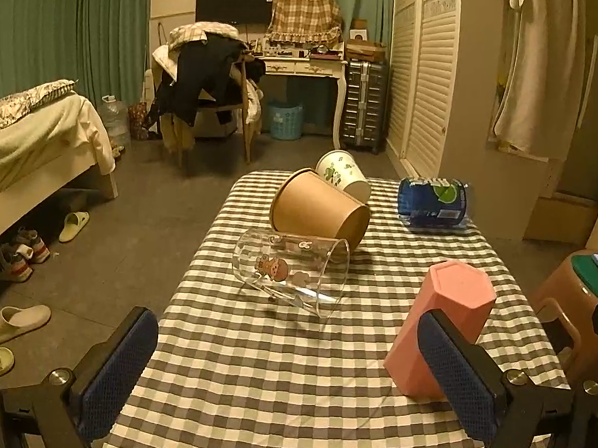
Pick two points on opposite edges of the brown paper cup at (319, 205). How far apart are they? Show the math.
Physical size ≈ 11.1 cm
Edges: (275, 195), (369, 218)
Size in pixels = √((369 − 275)² + (218 − 195)²) = 97 px
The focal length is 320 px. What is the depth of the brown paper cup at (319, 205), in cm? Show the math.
Depth = focal length × physical size / size in pixels = 320 × 11.1 / 97 = 36.6 cm
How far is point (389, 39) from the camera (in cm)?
228.5
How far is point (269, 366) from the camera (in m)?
0.235
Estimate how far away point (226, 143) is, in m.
2.492
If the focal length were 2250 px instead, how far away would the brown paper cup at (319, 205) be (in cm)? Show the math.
Depth = focal length × physical size / size in pixels = 2250 × 11.1 / 97 = 257.5 cm
